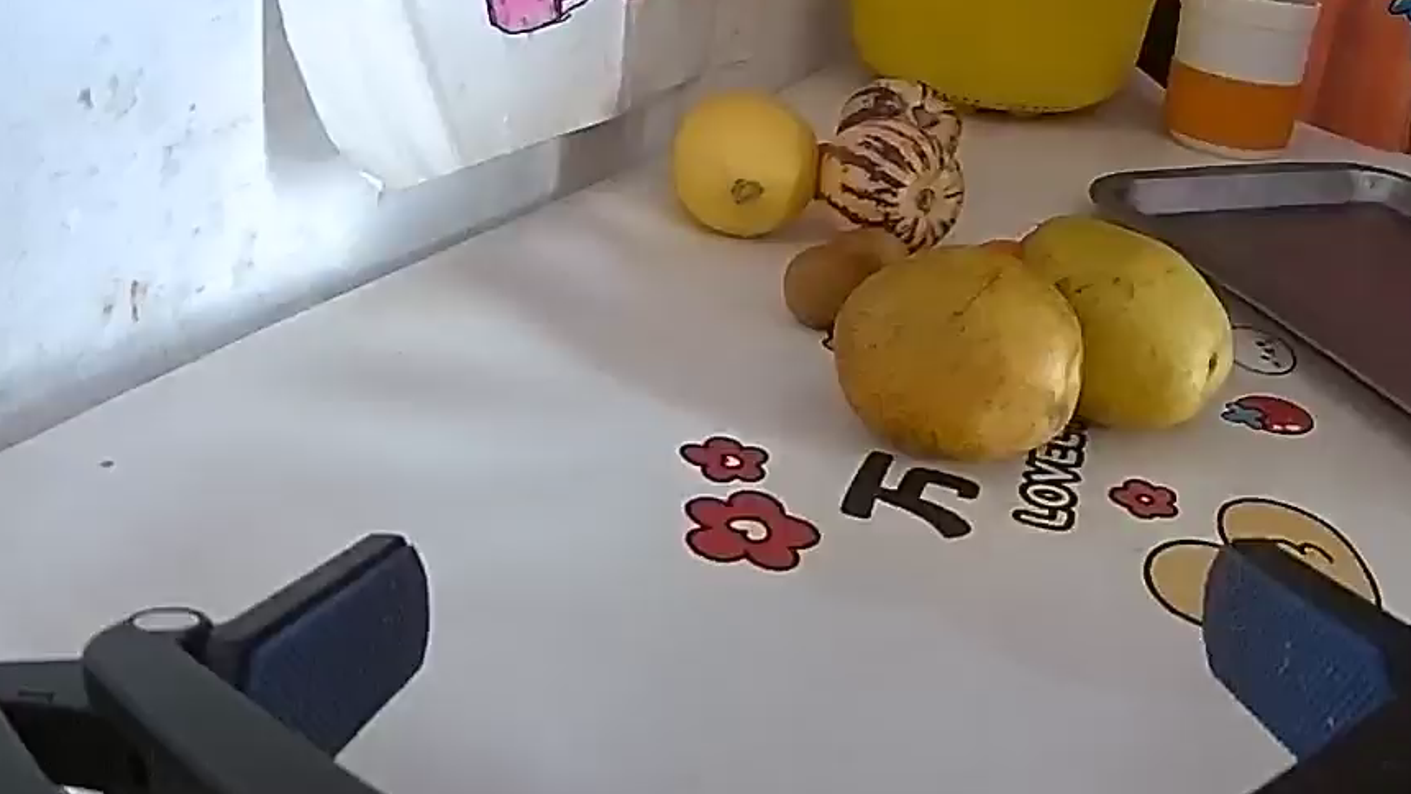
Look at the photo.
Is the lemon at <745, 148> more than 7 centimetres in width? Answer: no
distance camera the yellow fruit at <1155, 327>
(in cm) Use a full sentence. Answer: Along the camera's viewing axis, the yellow fruit at <1155, 327> is 31.8 centimetres out.
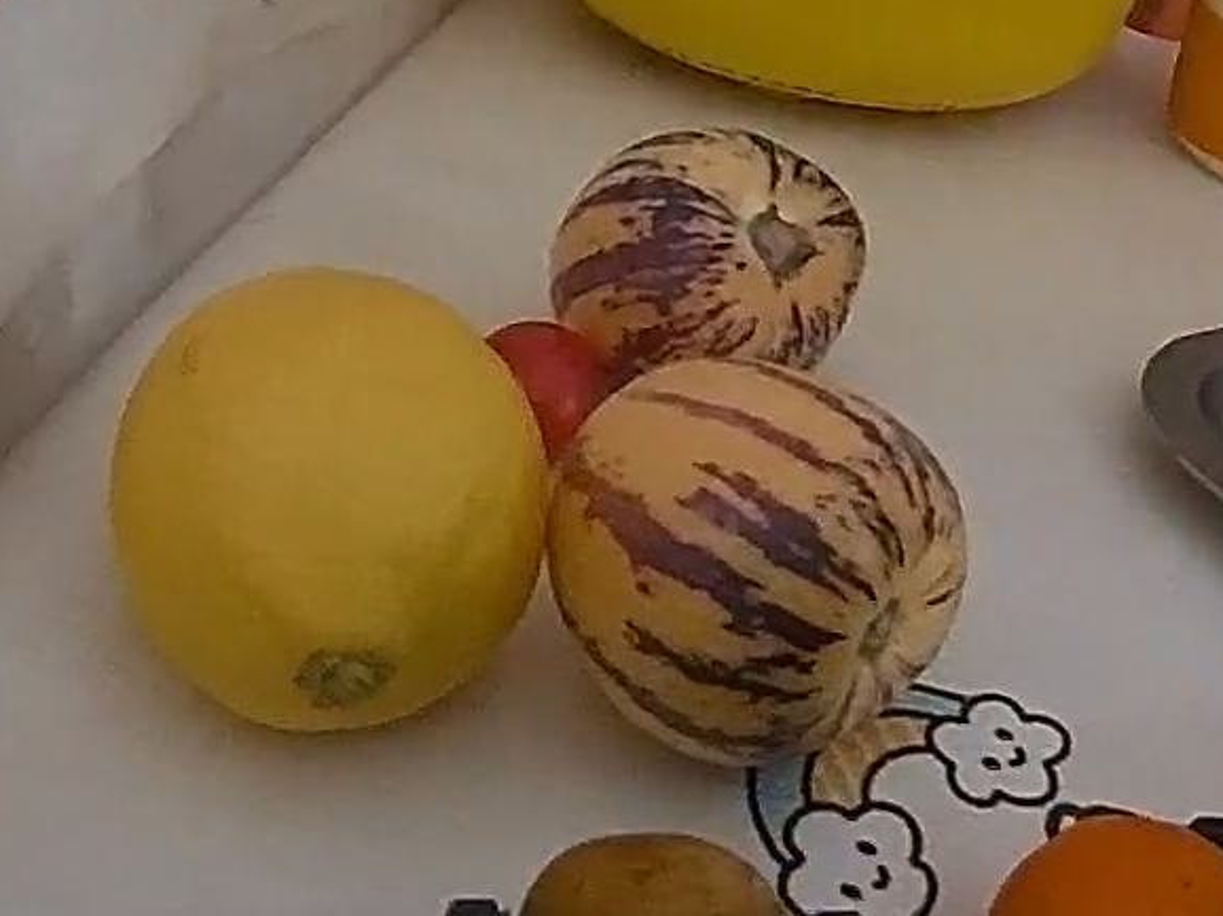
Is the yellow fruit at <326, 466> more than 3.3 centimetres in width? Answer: yes
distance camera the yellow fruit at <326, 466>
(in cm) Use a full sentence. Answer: Along the camera's viewing axis, the yellow fruit at <326, 466> is 17.3 centimetres out.
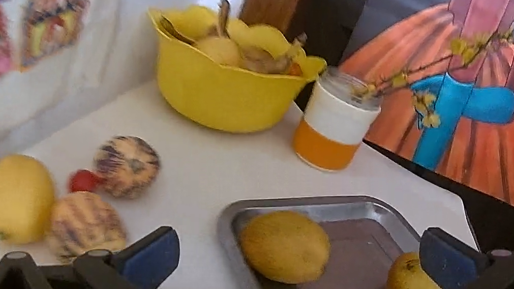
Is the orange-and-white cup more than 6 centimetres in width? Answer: yes
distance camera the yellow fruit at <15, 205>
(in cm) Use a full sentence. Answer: Along the camera's viewing axis, the yellow fruit at <15, 205> is 17.7 centimetres out.
